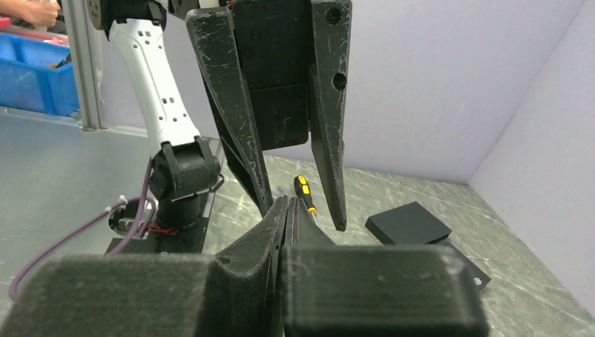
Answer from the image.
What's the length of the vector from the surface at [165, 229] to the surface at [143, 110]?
18.1 cm

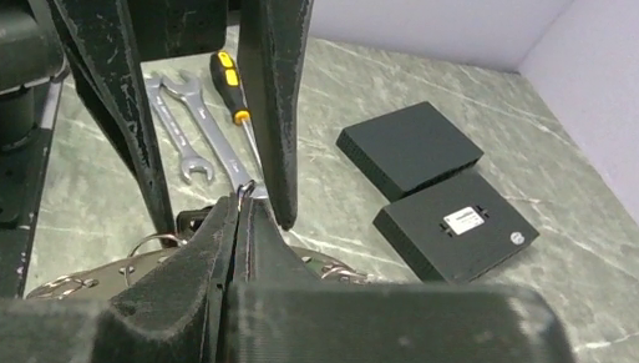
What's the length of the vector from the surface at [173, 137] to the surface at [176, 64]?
13.0 cm

